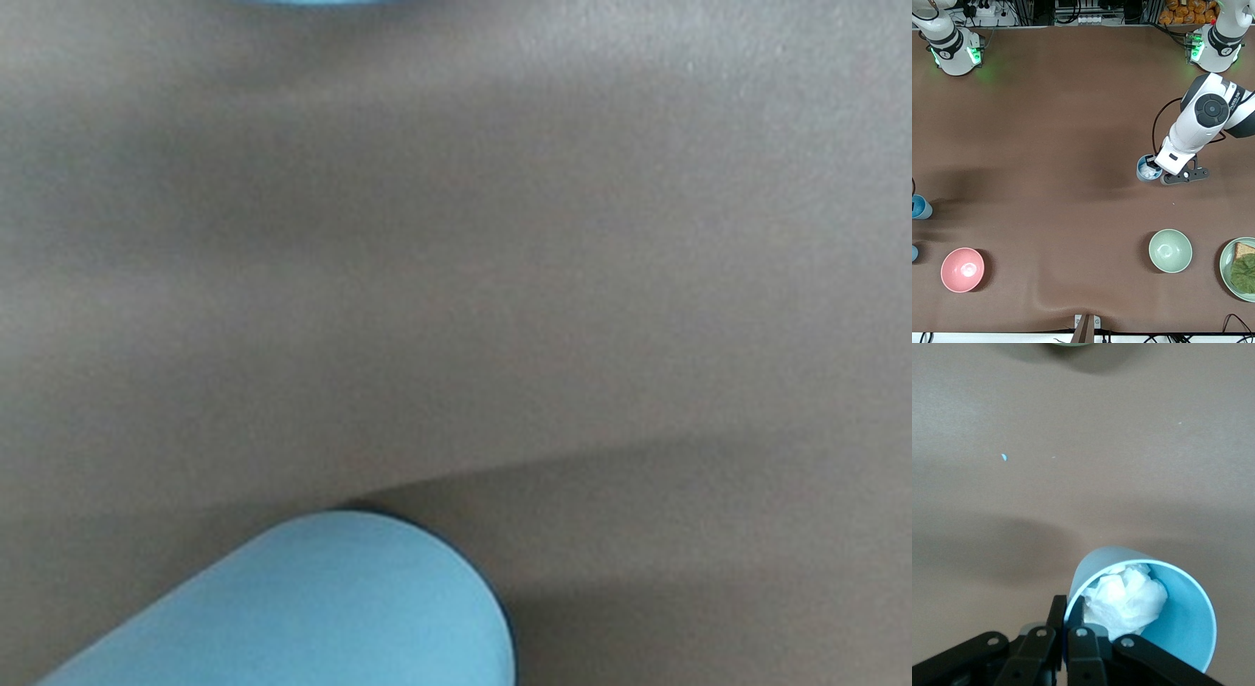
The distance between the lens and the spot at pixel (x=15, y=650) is 21.3 cm.
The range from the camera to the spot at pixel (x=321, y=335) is 19.5 cm.
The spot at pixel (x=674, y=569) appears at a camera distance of 19.9 cm.
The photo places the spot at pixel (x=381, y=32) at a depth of 18.3 cm.
